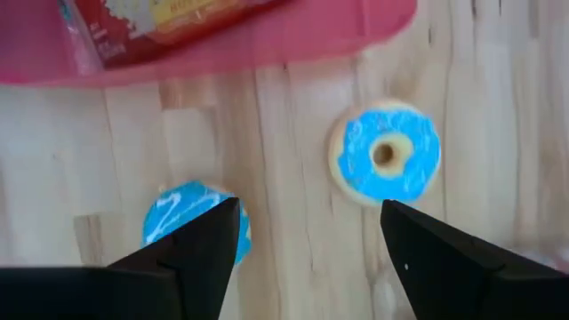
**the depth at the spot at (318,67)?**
0.231 metres

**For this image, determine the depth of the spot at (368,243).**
0.247 metres

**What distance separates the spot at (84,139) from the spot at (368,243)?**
0.253 metres

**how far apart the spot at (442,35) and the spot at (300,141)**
0.141 metres

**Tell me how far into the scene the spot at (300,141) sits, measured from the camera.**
0.237 metres

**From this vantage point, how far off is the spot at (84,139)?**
0.236 metres

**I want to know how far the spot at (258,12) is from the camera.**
0.216 metres

